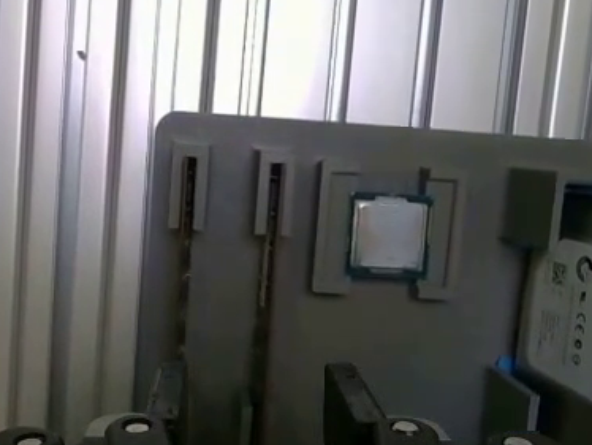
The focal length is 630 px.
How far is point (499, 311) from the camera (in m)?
0.286
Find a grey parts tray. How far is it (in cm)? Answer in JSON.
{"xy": [236, 182], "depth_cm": 27.6}
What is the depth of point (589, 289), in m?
0.237
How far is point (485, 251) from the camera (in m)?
0.282
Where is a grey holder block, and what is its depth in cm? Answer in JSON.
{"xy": [535, 190], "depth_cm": 25.8}
